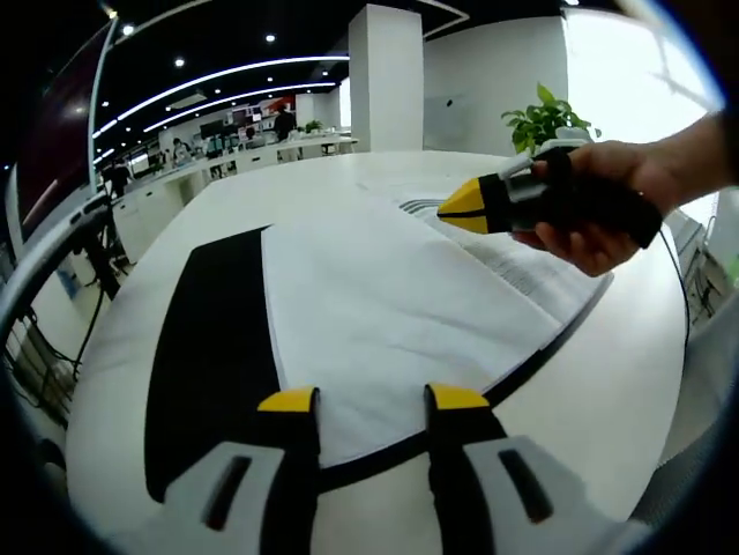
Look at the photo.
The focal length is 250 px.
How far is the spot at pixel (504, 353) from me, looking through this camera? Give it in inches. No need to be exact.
Roughly 5 inches.
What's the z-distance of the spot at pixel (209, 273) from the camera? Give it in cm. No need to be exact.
About 23 centimetres.
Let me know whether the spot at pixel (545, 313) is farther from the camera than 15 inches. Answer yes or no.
no
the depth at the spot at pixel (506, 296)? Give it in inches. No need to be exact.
The spot at pixel (506, 296) sits about 7 inches away.
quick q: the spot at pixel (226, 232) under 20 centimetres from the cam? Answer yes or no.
no
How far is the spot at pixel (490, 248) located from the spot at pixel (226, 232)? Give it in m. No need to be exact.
It comes to 0.35 metres.
